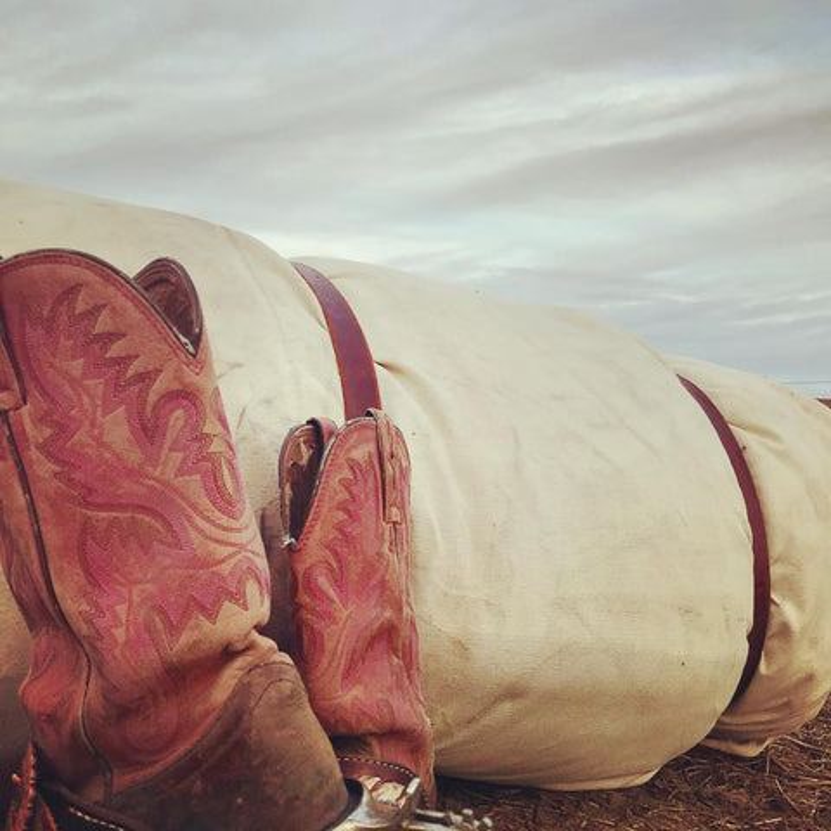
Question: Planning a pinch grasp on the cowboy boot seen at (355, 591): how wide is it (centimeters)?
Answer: 9.1 cm

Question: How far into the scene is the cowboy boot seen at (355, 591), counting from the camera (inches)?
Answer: 52.7 in

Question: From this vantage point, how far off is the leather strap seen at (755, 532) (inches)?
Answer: 65.9 in

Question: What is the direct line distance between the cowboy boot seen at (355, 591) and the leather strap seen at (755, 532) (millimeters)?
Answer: 511 mm

